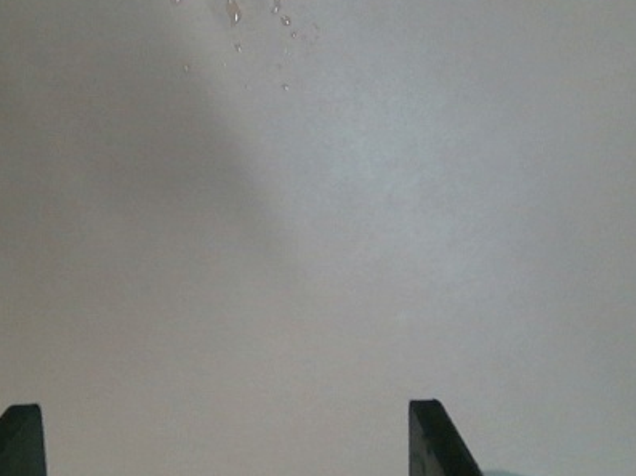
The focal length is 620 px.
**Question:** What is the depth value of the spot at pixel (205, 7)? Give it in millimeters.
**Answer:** 570

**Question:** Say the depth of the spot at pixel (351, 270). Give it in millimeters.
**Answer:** 630

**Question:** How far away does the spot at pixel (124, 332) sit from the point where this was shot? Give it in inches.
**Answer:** 25.0

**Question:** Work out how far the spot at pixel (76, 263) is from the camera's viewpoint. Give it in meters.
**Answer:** 0.617

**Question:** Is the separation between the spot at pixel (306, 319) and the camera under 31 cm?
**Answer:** no

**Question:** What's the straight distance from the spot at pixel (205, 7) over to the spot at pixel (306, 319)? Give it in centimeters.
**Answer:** 32.4

